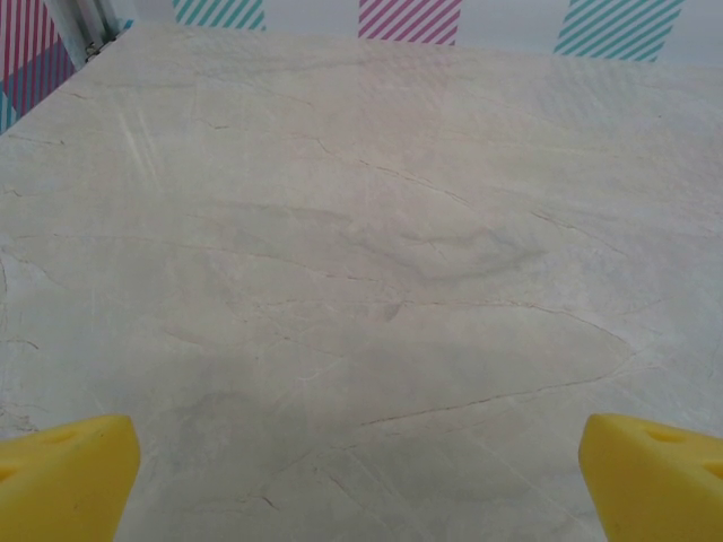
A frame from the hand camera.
1. Judging from the image, how far is the surface at x=545, y=148 from the surface at x=207, y=316?
226 millimetres
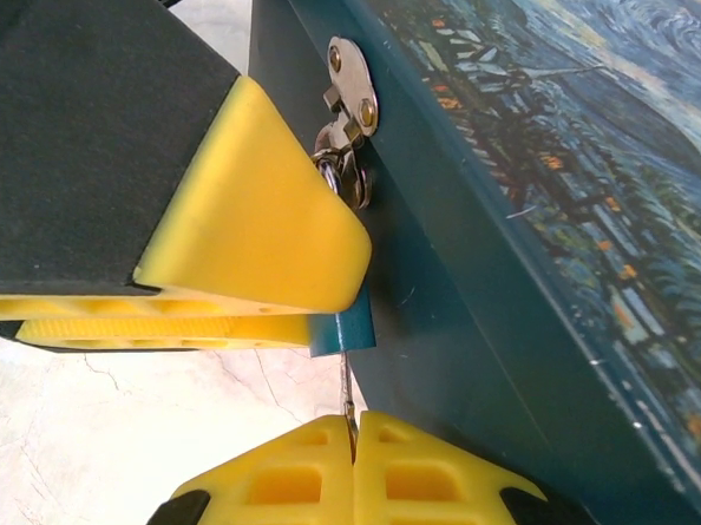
2. Judging from the image, how far is the surface at x=306, y=412 from the surface at x=342, y=306?
119 millimetres
